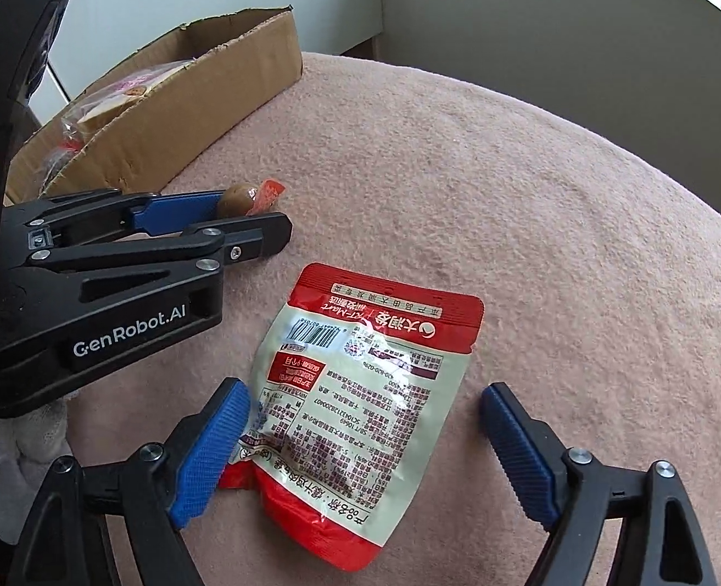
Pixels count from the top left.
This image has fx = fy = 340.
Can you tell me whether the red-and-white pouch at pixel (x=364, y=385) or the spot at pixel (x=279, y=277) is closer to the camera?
the red-and-white pouch at pixel (x=364, y=385)
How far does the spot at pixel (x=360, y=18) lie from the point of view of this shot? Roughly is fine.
approximately 514 millimeters
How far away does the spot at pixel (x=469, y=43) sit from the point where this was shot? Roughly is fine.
approximately 519 millimeters
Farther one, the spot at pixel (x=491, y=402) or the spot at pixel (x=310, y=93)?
the spot at pixel (x=310, y=93)
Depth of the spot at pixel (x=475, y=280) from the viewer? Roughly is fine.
approximately 136 millimeters
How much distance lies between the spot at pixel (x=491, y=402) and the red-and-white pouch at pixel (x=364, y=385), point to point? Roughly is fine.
approximately 44 millimeters
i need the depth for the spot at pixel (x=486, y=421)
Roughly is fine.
approximately 106 millimeters
